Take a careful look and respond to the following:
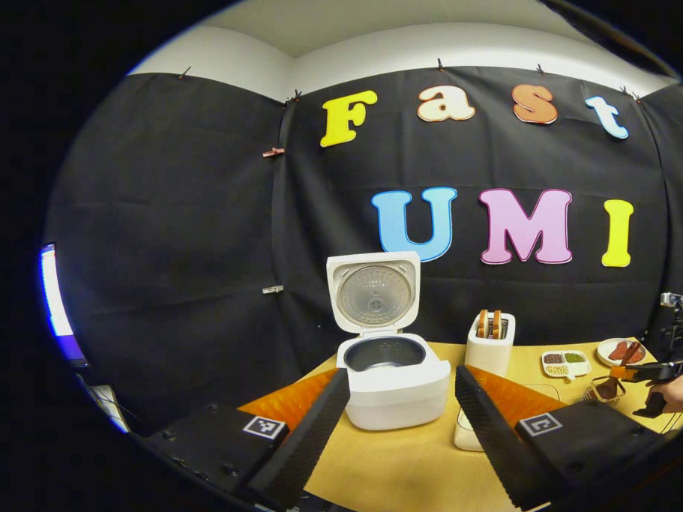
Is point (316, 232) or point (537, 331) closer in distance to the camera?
point (537, 331)

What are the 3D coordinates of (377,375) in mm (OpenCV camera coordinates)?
(56, 251, 391)

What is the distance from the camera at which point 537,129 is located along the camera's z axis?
0.546 metres

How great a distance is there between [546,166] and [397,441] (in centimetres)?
105.3

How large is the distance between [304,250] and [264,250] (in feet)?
0.626

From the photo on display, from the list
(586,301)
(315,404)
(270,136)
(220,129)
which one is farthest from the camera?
(270,136)

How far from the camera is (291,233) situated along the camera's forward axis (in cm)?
112.2

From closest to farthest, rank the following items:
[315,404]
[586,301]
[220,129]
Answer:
[315,404], [586,301], [220,129]

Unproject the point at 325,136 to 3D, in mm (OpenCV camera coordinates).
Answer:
(-103, -627, 1000)

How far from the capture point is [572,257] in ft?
1.822

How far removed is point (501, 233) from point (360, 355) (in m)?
0.659

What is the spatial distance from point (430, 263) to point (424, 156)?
470 millimetres

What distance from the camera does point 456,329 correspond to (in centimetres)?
82.6

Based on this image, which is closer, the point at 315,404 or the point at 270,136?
the point at 315,404

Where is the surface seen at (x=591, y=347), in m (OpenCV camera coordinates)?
(0.849, 0.378, 0.430)

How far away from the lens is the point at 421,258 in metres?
0.860

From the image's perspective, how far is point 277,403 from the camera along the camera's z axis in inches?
3.76

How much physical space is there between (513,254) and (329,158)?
2.904 feet

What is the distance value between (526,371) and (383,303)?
1.660 ft

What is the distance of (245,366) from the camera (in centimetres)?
94.0

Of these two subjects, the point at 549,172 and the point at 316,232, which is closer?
the point at 549,172

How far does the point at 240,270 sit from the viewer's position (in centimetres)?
99.0

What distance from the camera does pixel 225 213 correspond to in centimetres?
93.8
